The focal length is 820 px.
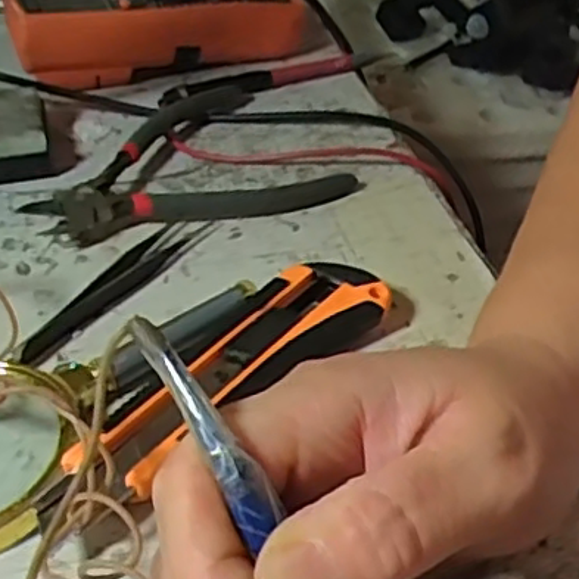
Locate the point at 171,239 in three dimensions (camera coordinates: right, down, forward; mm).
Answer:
(-53, -23, 368)

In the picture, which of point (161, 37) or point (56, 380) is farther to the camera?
point (161, 37)

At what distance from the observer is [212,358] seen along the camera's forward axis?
282 millimetres

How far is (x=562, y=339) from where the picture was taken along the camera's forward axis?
226 mm

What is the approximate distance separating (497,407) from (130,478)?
0.12 m

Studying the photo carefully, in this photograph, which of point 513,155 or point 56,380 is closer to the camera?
point 56,380

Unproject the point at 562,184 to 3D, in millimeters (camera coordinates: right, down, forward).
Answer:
(100, -38, 298)

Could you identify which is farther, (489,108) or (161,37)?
(489,108)

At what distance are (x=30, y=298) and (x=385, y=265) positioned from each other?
0.15 metres

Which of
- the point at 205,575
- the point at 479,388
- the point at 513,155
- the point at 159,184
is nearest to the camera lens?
the point at 205,575

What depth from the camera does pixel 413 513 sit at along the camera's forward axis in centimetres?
16.0

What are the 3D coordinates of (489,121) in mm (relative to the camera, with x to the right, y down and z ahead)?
(176, -147, 715)

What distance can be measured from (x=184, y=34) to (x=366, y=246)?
0.22m

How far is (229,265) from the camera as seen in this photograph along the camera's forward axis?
0.35m

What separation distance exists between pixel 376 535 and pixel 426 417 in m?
0.03

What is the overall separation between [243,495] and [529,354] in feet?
0.31

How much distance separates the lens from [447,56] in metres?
0.81

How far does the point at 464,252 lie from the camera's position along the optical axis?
1.172 ft

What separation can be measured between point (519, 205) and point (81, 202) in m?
0.51

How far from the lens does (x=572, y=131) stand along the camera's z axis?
0.32 m

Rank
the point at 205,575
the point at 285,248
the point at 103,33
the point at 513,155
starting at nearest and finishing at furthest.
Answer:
the point at 205,575 → the point at 285,248 → the point at 103,33 → the point at 513,155

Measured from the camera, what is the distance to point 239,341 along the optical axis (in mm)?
287

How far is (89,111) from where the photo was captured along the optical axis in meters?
0.47
